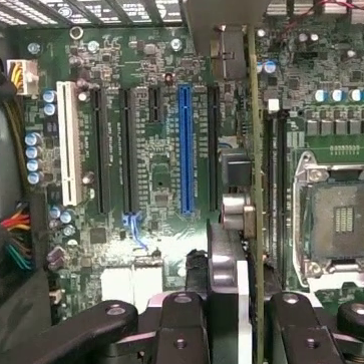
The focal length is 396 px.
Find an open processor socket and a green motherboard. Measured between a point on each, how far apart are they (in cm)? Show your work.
Open processor socket: pixel (342, 219), depth ≈ 29.3 cm
Green motherboard: pixel (139, 100), depth ≈ 28.2 cm
Difference in the image plane ≈ 17.2 cm
Depth difference = 29.3 − 28.2 = 1.1 cm
Straight-line distance = √(difference in the image plane² + depth difference²) = √(17.2² + 1.1²) = 17.2 cm
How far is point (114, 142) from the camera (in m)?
0.283
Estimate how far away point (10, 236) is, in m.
0.247
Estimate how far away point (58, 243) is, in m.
0.290
